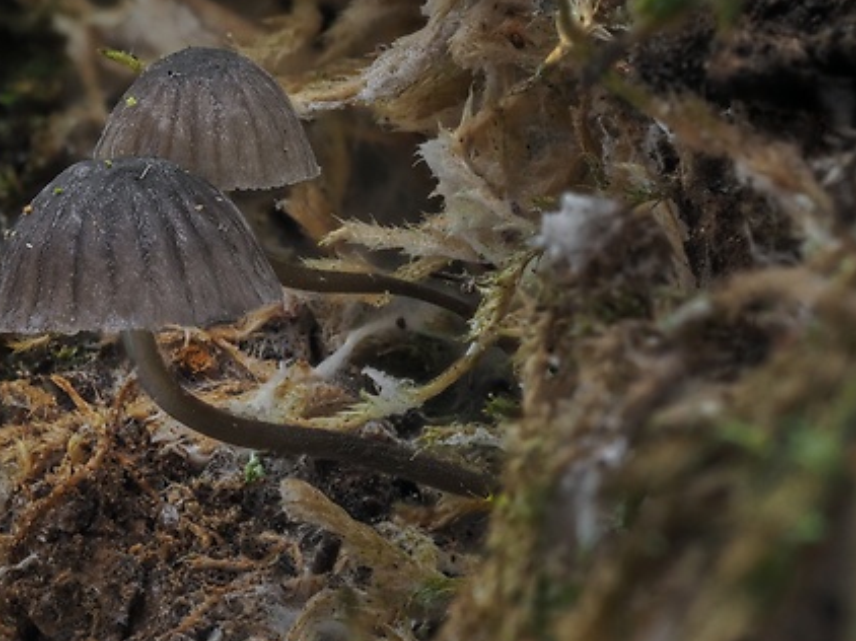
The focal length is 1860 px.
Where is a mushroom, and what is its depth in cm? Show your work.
Pixel: (165, 280)
Edges: (31, 203), (485, 495)
Size in pixels = √((485 − 31)² + (495 − 203)²) = 540 px
Actual size ≈ 1.6 cm
Depth = focal length × actual size / size in pixels = 1860 × 1.6 / 540 = 5.5 cm
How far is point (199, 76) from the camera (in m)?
0.063
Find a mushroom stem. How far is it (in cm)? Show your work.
Pixel: (293, 435)
Edges: (138, 378), (487, 495)
Size in pixels = √((487 − 138)² + (495 − 378)²) = 368 px
Actual size ≈ 1.2 cm
Depth = focal length × actual size / size in pixels = 1860 × 1.2 / 368 = 6.1 cm
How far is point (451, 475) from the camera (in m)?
0.062
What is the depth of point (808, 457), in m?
0.039
